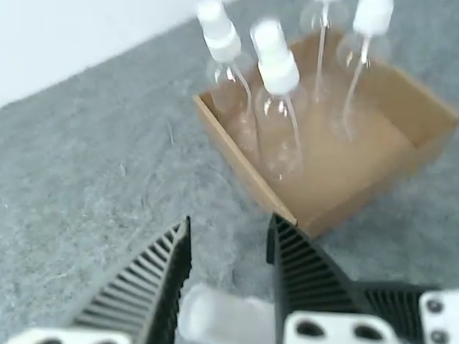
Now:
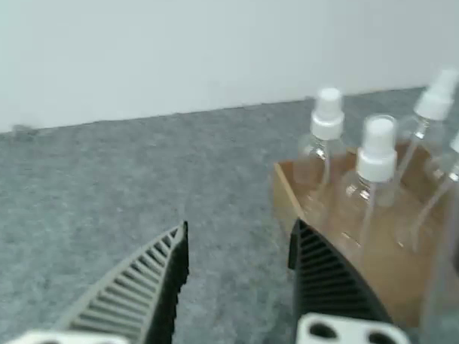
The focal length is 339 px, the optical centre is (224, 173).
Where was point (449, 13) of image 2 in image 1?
out of view
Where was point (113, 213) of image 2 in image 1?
[56, 198]
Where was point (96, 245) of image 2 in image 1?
[51, 236]
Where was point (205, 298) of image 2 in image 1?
hidden
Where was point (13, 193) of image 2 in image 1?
out of view
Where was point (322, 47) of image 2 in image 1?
out of view
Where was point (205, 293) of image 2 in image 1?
hidden
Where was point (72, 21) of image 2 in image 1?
out of view
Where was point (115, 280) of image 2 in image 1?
on the gripper
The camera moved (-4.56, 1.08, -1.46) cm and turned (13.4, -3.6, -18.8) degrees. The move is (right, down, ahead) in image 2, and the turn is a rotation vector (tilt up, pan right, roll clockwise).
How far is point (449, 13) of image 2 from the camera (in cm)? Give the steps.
Same point in image 1: out of view, so can't triangulate
Depth ≈ 42.9 cm
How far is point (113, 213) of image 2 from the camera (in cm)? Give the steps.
Same point in image 1: (56, 198)
Lens distortion: small
Without the rotation = (56, 198) rotated by (-13.4, 3.6, 18.8) degrees = (66, 224)
Parallax in x = 66 − 113 = -47 px
Pixels from centre = 66 − 224 = -158 px
Depth = (focal length × move right − pixels from centre × move ahead) / parallax = (339 × (-4.56) − (-158) × (-1.46)) / (-47) = (-1545.84 − 230.68) / (-47) = -1776.52 / (-47) = 37.8 cm
